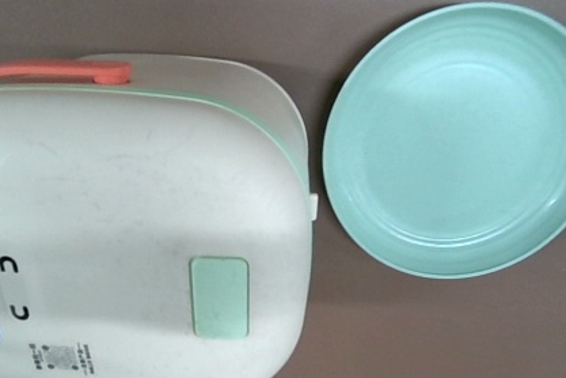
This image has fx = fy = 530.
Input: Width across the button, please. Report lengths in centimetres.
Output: 2.6 centimeters.
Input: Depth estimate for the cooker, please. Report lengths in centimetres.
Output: 22.1 centimeters.
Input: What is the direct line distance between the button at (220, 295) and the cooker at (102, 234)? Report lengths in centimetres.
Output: 5.7 centimeters.
